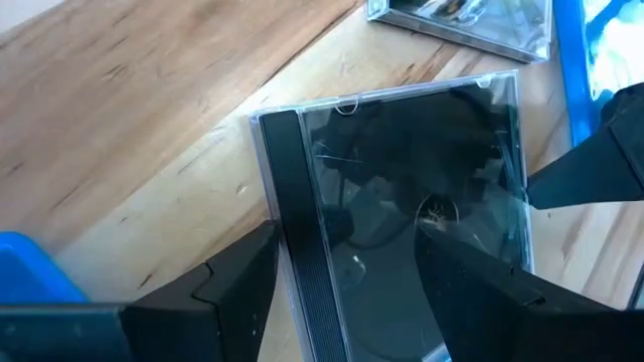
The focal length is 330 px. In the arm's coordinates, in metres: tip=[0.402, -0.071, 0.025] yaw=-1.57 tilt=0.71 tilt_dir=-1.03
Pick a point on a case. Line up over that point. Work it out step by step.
Case: at (404, 201)
Spot straight below the gripper: (324, 234)
Gap right in the picture ≈ 0.037 m
Gap up in the picture ≈ 0.011 m
Picture right, in the arm's axes = (cos(yaw), sin(yaw)) = (cos(-1.57), sin(-1.57)) = (0.001, -1.000)
Picture up, in the arm's axes = (-sin(yaw), cos(yaw)) = (1.000, 0.001)
Move = gap right · picture right + gap up · picture up = 0.037 · (0.001, -1.000) + 0.011 · (1.000, 0.001) = (0.011, -0.037) m
Goal = tip + move = (0.402, -0.071) + (0.011, -0.037) = (0.413, -0.108) m
Distance to move = √(0.011² + (-0.037)²) = 0.039 m
Lined up before moving (within 0.02 m)? 0.039 ≥ 0.02, so no
